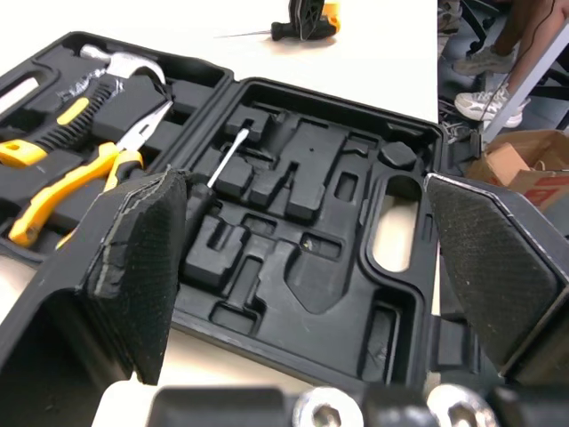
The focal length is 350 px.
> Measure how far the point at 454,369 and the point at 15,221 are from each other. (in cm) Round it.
about 28 centimeters
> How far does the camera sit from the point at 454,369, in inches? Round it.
about 7 inches
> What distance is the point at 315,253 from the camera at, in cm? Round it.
about 24 centimeters
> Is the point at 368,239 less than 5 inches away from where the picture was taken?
no
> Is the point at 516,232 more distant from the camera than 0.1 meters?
no
